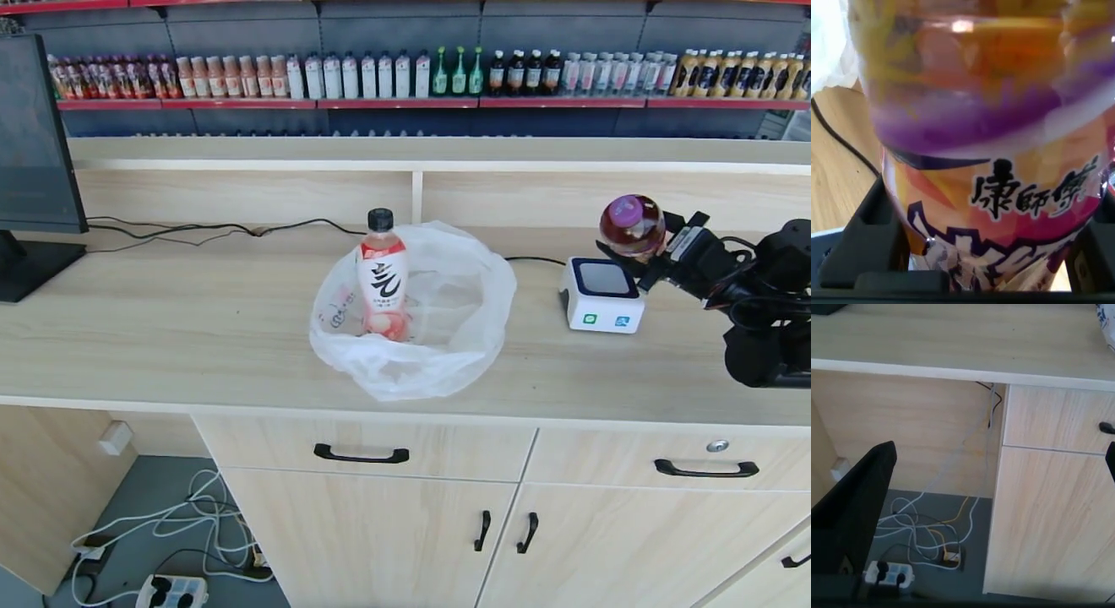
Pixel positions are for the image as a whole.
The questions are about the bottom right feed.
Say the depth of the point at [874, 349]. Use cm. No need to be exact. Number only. 47
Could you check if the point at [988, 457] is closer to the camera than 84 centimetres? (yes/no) No.
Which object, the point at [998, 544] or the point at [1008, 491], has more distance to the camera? point at [998, 544]
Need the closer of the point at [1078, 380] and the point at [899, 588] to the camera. point at [1078, 380]
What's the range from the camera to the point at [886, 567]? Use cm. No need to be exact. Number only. 111
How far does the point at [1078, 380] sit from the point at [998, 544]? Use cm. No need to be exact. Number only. 51
